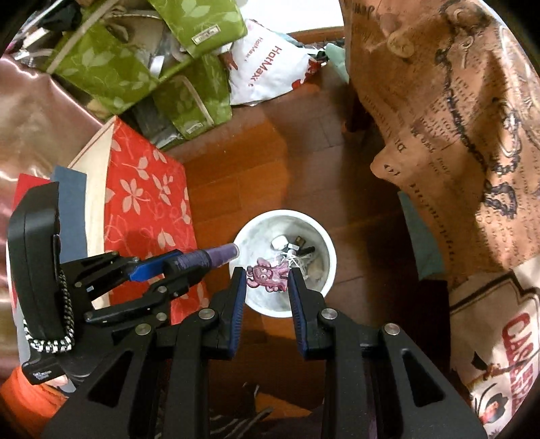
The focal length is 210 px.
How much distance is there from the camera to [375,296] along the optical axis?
440 mm

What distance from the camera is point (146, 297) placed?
123 millimetres

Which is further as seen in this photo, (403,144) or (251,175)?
(251,175)

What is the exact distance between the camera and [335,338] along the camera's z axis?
6.1cm

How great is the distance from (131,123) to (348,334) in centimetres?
80.4

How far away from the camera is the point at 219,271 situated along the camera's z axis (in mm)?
555

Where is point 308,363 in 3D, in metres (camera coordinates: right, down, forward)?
(0.117, 0.362, 0.442)

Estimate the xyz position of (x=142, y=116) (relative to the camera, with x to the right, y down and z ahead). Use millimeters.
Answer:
(-414, -369, 557)

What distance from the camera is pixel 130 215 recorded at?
1.165 feet

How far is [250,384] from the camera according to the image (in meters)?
0.45

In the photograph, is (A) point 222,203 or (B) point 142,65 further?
(A) point 222,203

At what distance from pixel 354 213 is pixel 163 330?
1.682ft

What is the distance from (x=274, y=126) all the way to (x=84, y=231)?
596mm

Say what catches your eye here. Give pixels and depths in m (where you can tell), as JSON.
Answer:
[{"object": "red flowered box", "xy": [149, 203], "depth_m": 0.423}, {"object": "bottle", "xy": [216, 255], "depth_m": 0.205}, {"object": "white bin", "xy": [257, 236], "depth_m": 0.427}, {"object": "brown printed cover", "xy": [456, 118]}, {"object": "white plastic bag", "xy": [267, 74], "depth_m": 0.545}]

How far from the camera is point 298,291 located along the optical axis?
0.09m

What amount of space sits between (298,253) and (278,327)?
0.20 m

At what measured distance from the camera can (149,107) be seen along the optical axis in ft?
1.74

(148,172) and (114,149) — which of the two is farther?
(148,172)
